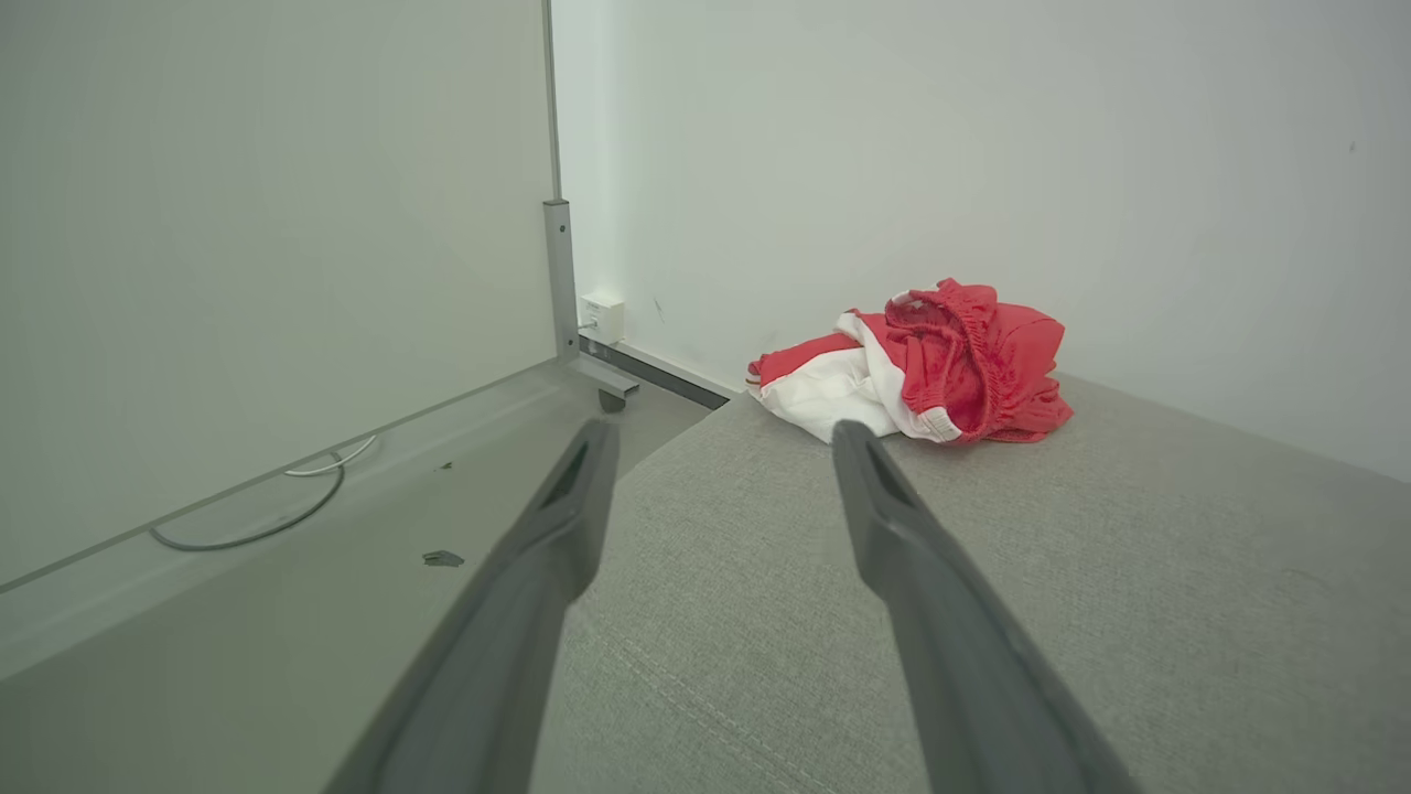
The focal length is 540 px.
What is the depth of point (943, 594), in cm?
7.0
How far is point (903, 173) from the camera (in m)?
0.720
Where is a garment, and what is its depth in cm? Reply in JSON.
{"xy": [933, 367], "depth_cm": 38.7}
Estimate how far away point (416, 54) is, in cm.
68.8
